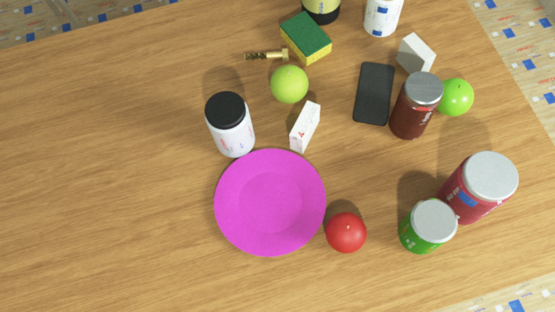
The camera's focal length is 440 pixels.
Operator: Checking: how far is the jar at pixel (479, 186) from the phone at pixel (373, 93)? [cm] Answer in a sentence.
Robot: distance from the jar at pixel (479, 186) to the phone at pixel (373, 93) is roughly 31.6 cm
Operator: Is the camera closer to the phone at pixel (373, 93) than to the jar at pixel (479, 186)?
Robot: no
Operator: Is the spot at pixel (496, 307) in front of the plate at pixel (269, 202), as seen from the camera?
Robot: no
